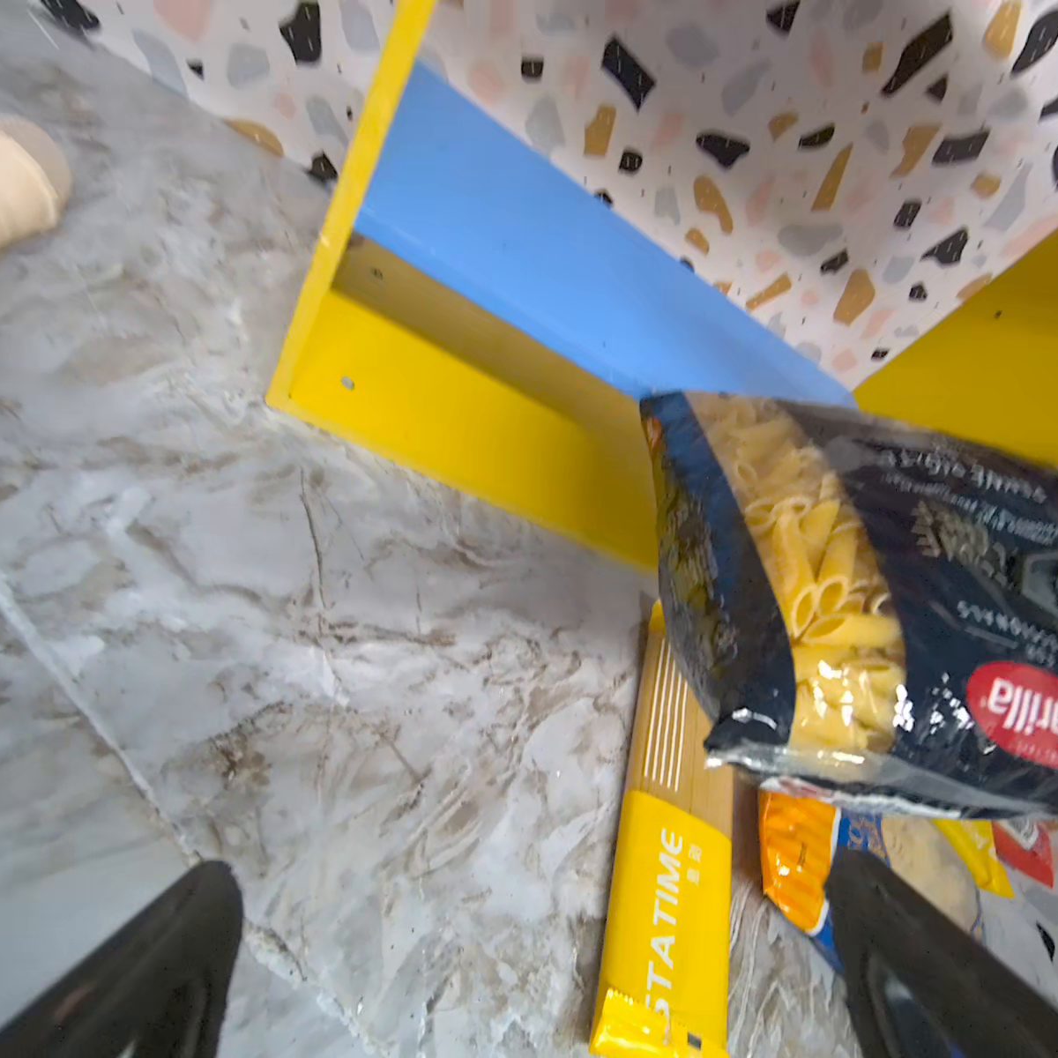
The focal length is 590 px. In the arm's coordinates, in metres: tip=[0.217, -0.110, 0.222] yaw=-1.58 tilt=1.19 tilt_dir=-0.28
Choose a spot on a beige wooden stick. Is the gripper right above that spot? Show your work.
Beige wooden stick: at (4, 189)
Going straight down, the gripper lands at: (233, 984)
Gap right in the picture ≈ -0.204 m
Gap up in the picture ≈ 0.311 m
Picture right, in the arm's axes = (cos(yaw), sin(yaw)) = (cos(-1.58), sin(-1.58)) = (-0.009, -1.000)
Picture up, in the arm's axes = (-sin(yaw), cos(yaw)) = (1.000, -0.009)
Move = gap right · picture right + gap up · picture up = -0.204 · (-0.009, -1.000) + 0.311 · (1.000, -0.009) = (0.313, 0.201) m
Target = tip + move = (0.217, -0.110) + (0.313, 0.201) = (0.530, 0.091) m
Distance to move = √(0.313² + 0.201²) = 0.372 m
Lined up (within 0.02 m)? 0.372 ≥ 0.02, so no
